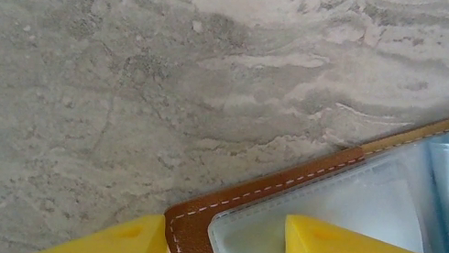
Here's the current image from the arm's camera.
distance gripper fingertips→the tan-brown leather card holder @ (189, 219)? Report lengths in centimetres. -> 1.1 cm
